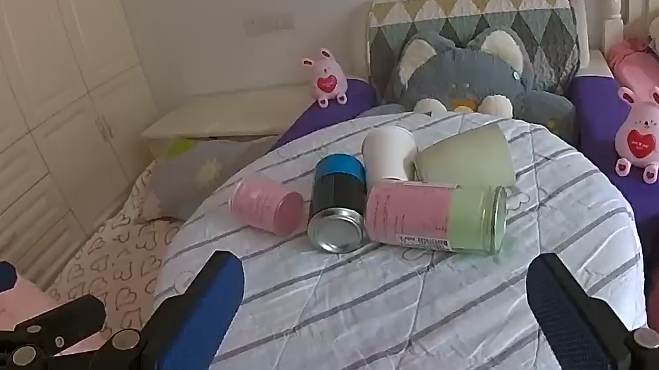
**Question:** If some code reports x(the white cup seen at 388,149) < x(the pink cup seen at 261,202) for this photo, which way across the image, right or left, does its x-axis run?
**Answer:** Left

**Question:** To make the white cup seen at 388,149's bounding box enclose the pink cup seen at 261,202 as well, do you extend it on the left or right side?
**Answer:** Left

